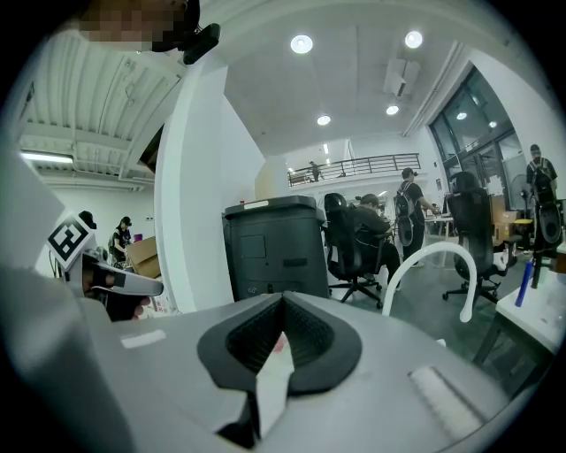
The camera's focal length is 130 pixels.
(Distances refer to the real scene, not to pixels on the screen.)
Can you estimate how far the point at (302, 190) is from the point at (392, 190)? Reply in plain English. approx 12.6 feet
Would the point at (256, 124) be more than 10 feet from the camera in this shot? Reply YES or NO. YES
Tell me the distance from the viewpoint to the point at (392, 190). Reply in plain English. I'd say 14.7 feet.
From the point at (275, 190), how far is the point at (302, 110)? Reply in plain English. They're about 13.5 feet apart.
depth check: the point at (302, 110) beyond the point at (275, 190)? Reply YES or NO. YES
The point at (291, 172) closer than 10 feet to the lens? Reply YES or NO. NO
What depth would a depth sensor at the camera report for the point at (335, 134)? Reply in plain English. It's roughly 15.7 feet from the lens.
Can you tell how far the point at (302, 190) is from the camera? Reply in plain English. Roughly 18.8 feet.
